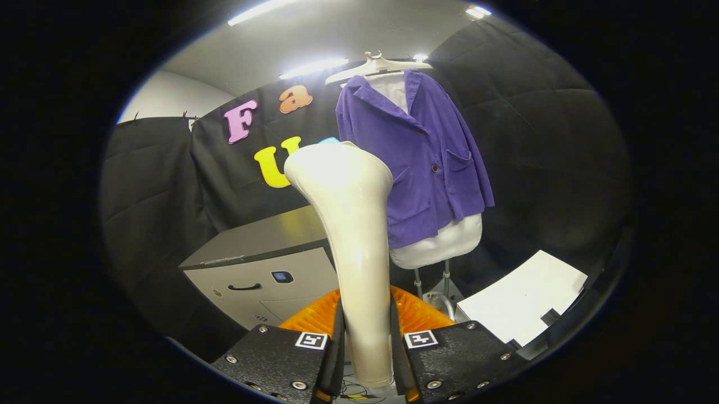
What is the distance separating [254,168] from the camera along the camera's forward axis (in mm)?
990

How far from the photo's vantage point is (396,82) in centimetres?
43.4

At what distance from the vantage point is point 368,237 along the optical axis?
110 mm

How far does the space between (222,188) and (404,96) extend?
119.1 cm

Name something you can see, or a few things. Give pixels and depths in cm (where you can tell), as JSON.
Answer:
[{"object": "pale hanger", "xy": [377, 67]}, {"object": "flat white sheet", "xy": [522, 300]}, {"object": "grey cabinet", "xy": [263, 269], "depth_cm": 32.9}, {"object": "garment steamer", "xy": [351, 225], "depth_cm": 11.0}, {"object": "purple jacket", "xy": [421, 163], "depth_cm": 47.9}, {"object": "white torso form", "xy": [443, 244], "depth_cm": 53.2}]

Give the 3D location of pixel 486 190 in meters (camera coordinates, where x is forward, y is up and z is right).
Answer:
(0.480, 0.068, 0.382)

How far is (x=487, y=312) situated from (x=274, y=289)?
1.980 feet

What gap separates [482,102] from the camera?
65.7 cm

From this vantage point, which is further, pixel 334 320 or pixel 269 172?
pixel 269 172

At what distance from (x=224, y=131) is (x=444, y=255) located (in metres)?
1.500

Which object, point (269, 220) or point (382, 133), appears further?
point (269, 220)

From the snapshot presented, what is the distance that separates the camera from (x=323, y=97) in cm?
95.9

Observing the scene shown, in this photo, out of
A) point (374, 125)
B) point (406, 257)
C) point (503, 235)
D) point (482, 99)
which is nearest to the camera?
point (374, 125)

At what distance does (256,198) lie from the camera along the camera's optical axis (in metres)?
1.028

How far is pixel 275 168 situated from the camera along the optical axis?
1.023 metres

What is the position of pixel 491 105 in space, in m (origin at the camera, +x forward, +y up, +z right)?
(0.604, 0.597, 0.640)

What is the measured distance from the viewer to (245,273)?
1.079ft

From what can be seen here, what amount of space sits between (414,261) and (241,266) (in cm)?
50.4
